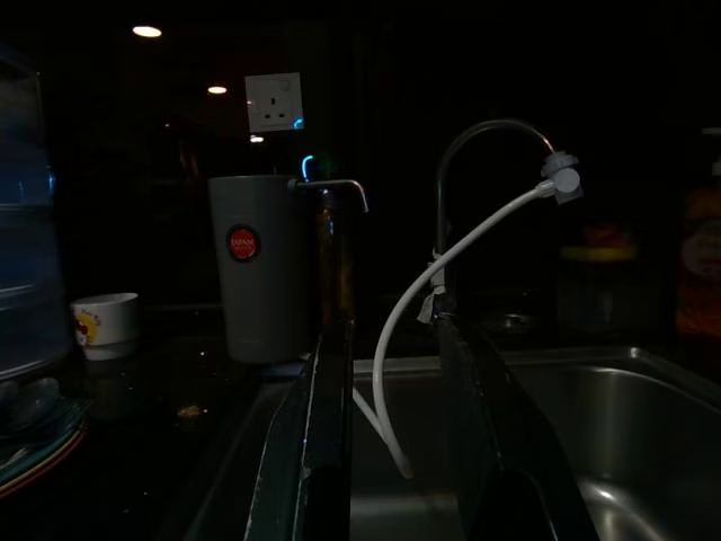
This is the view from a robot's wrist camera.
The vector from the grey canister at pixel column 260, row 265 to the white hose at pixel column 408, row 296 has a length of 19 centimetres.
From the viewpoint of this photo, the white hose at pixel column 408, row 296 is 54 centimetres away.
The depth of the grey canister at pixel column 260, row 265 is 57 centimetres.
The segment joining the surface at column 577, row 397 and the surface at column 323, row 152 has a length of 49 centimetres.
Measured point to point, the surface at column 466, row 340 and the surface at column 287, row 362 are 55 centimetres apart.
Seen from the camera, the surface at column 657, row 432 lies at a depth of 55 centimetres.
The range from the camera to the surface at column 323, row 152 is 67 centimetres.
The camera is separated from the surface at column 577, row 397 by 60 centimetres.
